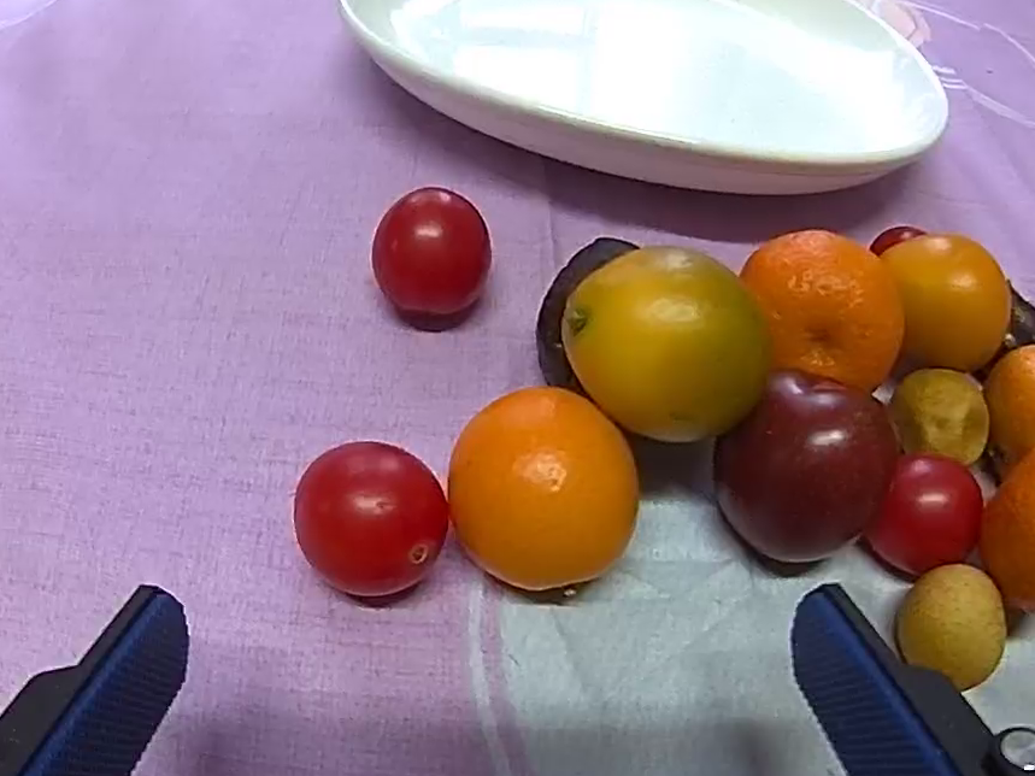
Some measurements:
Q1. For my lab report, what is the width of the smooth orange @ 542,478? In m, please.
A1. 0.035 m

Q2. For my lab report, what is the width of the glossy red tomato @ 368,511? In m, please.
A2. 0.029 m

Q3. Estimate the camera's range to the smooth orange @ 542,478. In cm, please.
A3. 13.2 cm

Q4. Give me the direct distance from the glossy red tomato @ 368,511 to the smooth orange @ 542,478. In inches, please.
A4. 1.3 in

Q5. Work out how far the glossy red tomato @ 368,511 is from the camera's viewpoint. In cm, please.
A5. 13.1 cm

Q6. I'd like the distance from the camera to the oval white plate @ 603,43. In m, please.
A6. 0.296 m

